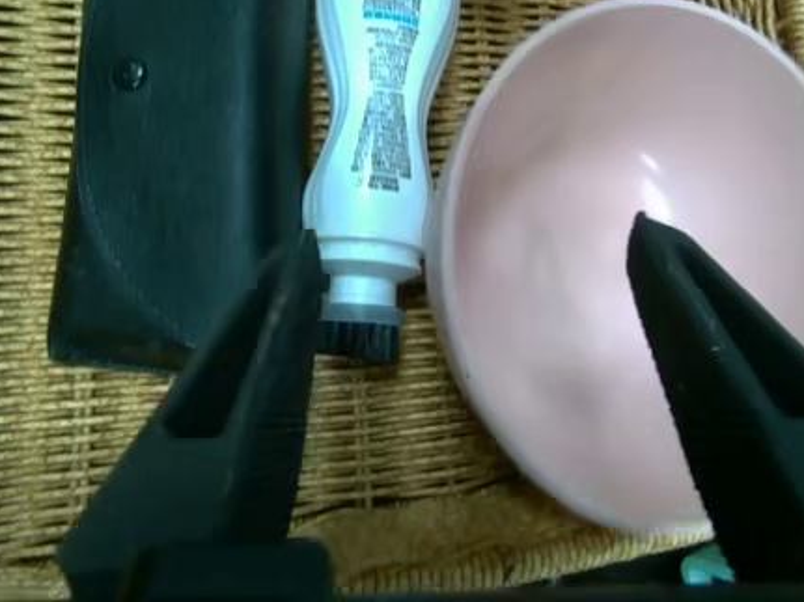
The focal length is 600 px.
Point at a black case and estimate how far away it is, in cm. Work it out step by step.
Pixel: (185, 189)
Opposite edges: (74, 136), (305, 158)
Size in the image = sqrt((305 - 74)^2 + (158 - 136)^2) = 232 px
Real size ≈ 6.3 cm
Distance = focal length * real size / size in the image = 600 * 6.3 / 232 = 16.3 cm
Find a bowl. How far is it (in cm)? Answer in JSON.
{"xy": [650, 110], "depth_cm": 20.2}
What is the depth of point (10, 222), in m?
0.186
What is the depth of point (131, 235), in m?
0.160
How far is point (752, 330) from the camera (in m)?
0.093
